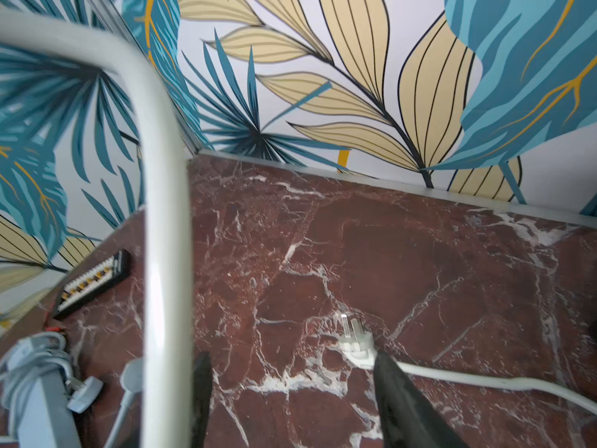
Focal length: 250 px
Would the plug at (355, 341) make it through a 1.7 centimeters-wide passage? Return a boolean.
False
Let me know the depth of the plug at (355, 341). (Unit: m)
0.250 meters.
